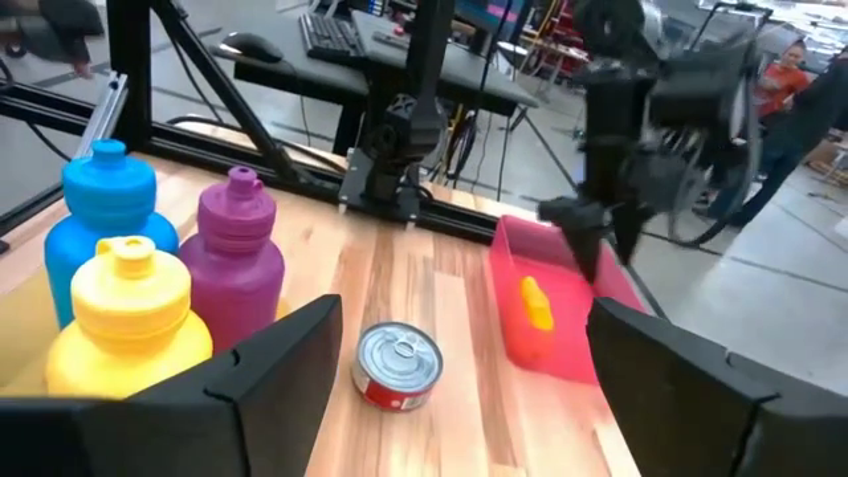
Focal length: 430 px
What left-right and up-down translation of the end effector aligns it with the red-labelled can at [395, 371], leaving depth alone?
37 millimeters to the left, 198 millimeters down
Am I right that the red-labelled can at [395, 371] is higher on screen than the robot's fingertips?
No
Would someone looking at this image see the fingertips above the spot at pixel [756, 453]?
Yes
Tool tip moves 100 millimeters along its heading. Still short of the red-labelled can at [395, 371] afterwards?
Yes
